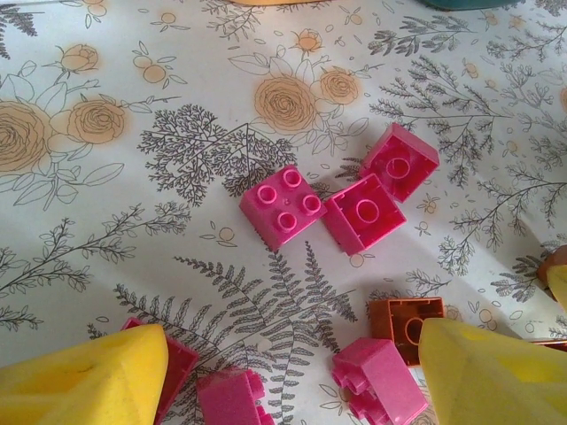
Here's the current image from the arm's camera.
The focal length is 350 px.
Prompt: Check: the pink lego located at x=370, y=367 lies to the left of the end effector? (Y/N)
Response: N

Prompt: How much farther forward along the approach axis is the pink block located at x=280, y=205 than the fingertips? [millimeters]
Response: 86 millimeters

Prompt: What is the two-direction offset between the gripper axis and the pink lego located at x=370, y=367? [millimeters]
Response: 34 millimeters to the right, then 51 millimeters down

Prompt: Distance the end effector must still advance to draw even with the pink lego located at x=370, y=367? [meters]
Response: 0.033 meters

